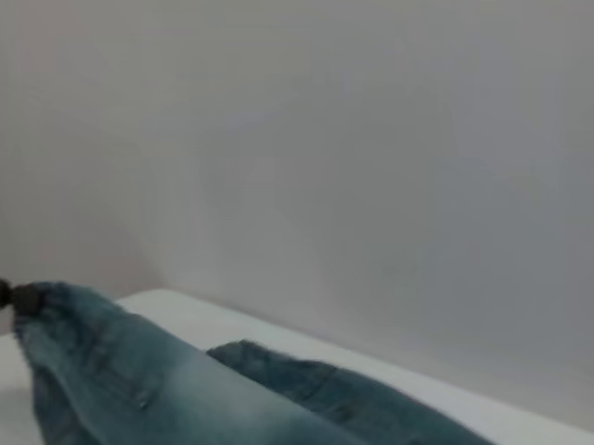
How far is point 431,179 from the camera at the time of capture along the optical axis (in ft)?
1.91

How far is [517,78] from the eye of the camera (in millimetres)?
503

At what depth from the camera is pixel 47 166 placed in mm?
1010

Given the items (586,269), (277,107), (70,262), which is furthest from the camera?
(70,262)

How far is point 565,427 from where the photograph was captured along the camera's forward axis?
1.738 ft

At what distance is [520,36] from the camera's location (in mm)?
495

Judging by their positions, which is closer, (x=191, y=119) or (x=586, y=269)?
(x=586, y=269)

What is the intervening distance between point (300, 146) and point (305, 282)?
0.425 feet

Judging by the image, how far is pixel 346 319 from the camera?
2.302ft

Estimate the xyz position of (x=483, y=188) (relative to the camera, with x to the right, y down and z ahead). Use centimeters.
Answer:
(12.7, -2.3, 54.6)

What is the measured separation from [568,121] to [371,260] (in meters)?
0.22

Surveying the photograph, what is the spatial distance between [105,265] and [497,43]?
62.3cm

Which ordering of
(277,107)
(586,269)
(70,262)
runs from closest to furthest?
(586,269) → (277,107) → (70,262)

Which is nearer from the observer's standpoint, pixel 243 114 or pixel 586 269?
pixel 586 269

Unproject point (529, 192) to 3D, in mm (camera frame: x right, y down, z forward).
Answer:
(150, -19, 516)

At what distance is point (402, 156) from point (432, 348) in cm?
15.5

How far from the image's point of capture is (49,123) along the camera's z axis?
97.3cm

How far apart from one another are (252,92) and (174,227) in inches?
8.56

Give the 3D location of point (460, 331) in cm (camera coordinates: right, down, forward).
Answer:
(12.3, 8.2, 60.0)

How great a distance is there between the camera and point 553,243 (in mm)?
511

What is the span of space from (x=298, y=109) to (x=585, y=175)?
0.26 meters

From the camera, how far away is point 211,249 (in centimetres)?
82.3
